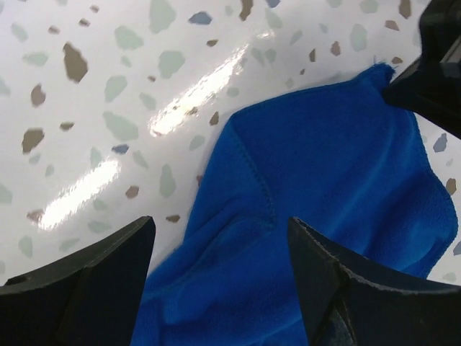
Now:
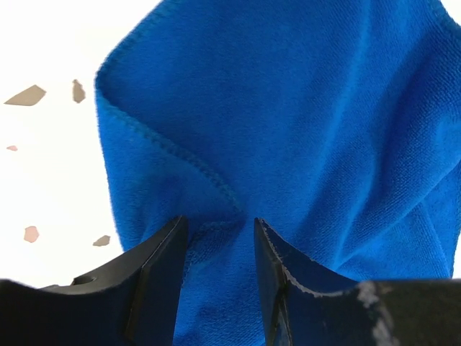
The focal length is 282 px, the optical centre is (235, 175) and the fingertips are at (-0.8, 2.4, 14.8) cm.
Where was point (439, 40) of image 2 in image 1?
[423, 179]
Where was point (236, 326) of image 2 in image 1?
[242, 320]
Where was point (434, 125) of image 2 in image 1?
[412, 225]
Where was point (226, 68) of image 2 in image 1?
[301, 143]
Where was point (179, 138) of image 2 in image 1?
[260, 168]
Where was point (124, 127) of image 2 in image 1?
[234, 146]
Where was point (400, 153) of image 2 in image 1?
[388, 235]
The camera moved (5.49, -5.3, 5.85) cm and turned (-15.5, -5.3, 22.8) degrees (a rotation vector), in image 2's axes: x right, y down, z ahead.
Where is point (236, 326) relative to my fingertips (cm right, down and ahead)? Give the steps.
Match in image 1: (242, 320)
Lens distortion: small
With the camera's turn undone = (242, 320) rotated by (15.5, 5.3, -22.8) degrees = (303, 219)
Parallax in y = 219 - 326 = -107 px
Pixels from centre = 219 - 175 = 44 px
Depth = (focal length * move down - pixels from centre * move ahead) / parallax = (282 * (-5.3) - 44 * 5.85) / (-107) = (-1494.6 - 257.4) / (-107) = -1752 / (-107) = 16.4 cm
Right of the camera = (x - centre x) * depth / focal length = (236 - 235) * 16.4 / 282 = 0.1 cm
Down from the camera = (y - centre y) * depth / focal length = (326 - 175) * 16.4 / 282 = 8.8 cm
Offset = (right, down, depth) - fingertips = (0.1, 8.8, 16.4) - (-0.8, 2.4, 14.8) = (0.9, 6.4, 1.6) cm
If I closed now, would that point be between the fingertips? no
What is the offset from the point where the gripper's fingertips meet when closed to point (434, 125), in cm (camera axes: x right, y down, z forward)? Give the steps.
Match in image 1: (412, 225)
Lens distortion: small
With the camera's turn undone = (412, 225) rotated by (15.5, 5.3, -22.8) degrees = (446, 66)
Parallax in y = 66 - 125 = -59 px
Pixels from centre = 66 - 175 = -109 px
Depth = (focal length * move down - pixels from centre * move ahead) / parallax = (282 * (-5.3) - (-109) * 5.85) / (-59) = (-1494.6 - (-637.65)) / (-59) = -856.95 / (-59) = 14.5 cm
Right of the camera ≈ 10.5 cm
Down from the camera ≈ -2.6 cm
Offset = (right, down, depth) - fingertips = (10.5, -2.6, 14.5) - (-0.8, 2.4, 14.8) = (11.3, -5.0, -0.3) cm
If I closed now, would that point be between the fingertips? no
